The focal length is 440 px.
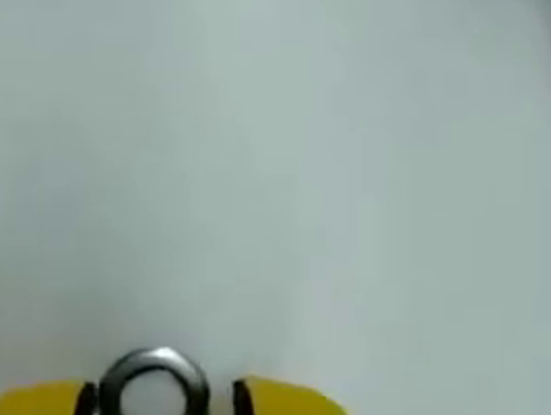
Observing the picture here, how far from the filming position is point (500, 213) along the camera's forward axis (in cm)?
20.2

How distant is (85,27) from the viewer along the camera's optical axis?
15.7 centimetres

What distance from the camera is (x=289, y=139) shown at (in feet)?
0.56

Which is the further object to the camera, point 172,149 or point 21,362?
point 172,149

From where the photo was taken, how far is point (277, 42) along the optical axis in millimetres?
185

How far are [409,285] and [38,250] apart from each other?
0.458ft

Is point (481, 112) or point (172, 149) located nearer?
point (172, 149)

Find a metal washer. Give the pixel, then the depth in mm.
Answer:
(153,399), 126 mm

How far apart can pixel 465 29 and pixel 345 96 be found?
0.12 metres

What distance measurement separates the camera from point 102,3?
0.537ft

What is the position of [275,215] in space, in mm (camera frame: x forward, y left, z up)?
(159, 0, -3)

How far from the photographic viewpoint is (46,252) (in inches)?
5.04

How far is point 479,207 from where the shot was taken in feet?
0.65

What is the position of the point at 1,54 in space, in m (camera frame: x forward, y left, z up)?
(0.142, 0.106, 0.062)

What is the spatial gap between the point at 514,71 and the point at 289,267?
21.2 cm

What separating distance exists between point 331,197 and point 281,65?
2.37 inches

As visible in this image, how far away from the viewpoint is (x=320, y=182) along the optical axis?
0.557 feet

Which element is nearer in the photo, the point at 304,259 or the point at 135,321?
the point at 135,321
